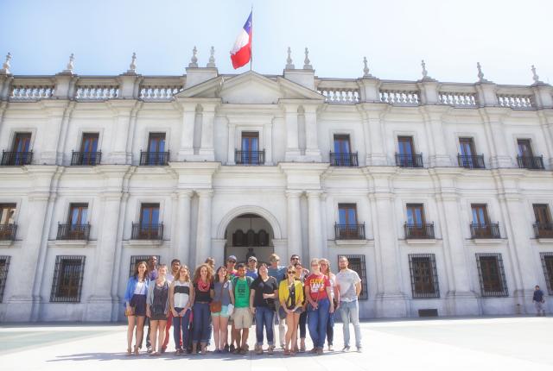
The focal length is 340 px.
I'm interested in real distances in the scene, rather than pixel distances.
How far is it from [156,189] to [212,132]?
12.6ft

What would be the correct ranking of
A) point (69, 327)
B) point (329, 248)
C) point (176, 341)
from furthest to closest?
point (329, 248), point (69, 327), point (176, 341)

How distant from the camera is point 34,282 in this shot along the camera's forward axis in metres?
14.7

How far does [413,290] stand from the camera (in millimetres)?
15617

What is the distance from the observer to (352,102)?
18266mm

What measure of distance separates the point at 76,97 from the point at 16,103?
9.16 feet

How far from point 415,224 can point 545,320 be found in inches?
239

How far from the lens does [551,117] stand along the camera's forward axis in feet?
61.7

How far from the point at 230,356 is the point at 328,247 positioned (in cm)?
1001

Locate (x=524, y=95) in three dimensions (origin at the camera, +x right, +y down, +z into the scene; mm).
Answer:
(14427, -5262, 19562)

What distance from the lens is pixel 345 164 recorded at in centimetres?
1714

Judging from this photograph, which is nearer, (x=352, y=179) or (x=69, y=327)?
(x=69, y=327)

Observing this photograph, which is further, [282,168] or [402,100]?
[402,100]

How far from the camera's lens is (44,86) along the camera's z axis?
17.9 m

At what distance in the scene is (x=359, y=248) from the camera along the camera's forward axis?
52.2 feet

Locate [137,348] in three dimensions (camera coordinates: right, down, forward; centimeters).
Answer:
(-275, 323, 666)

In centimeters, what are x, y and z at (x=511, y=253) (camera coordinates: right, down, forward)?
(1153, 332, 1644)

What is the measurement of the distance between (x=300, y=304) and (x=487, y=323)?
29.5 feet

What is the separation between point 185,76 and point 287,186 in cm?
812

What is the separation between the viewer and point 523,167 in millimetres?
17922

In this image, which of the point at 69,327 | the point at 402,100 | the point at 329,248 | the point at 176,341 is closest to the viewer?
the point at 176,341

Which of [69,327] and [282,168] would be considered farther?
[282,168]

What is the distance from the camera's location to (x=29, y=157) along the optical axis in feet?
54.1
